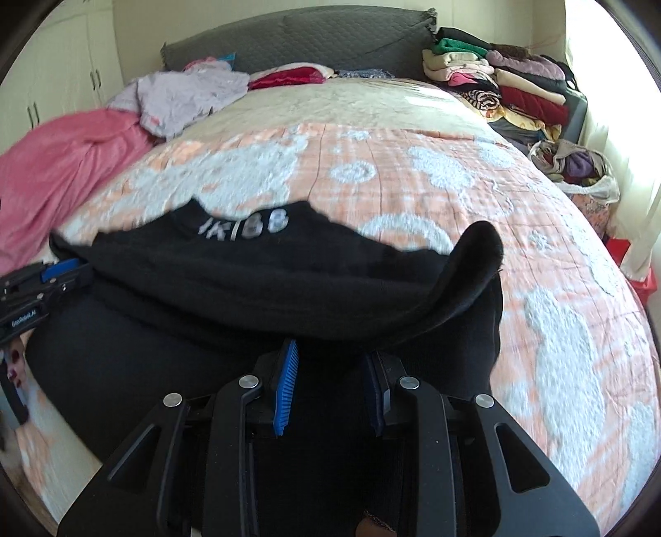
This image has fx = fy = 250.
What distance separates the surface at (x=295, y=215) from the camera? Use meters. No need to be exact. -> 0.22 metres
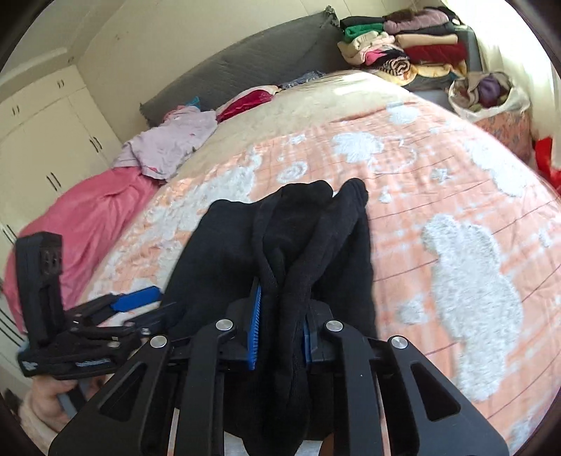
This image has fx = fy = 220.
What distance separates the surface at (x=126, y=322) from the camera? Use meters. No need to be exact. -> 0.12 metres
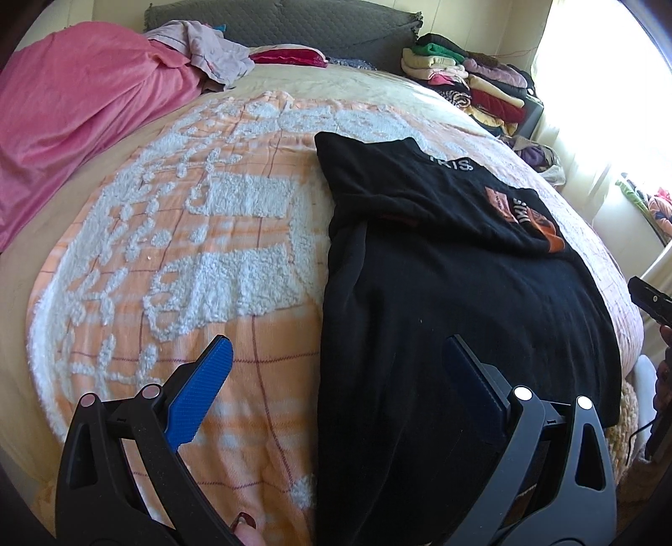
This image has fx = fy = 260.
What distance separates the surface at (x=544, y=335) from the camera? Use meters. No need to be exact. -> 0.18 metres
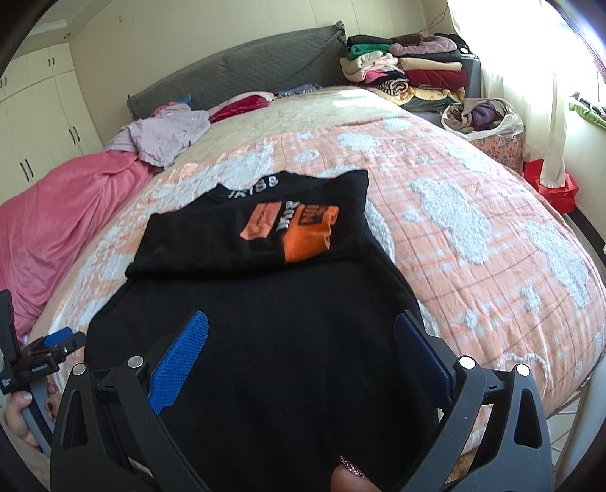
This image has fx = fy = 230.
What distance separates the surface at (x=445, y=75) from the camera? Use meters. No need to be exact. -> 1.05 metres
